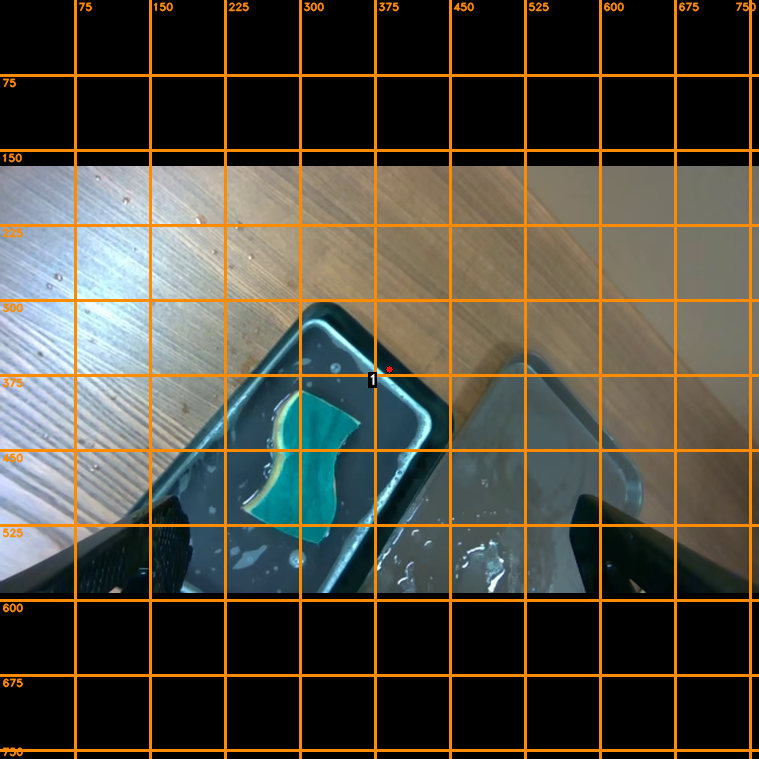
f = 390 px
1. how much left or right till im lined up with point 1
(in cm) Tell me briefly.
Maybe 1.0 cm right.
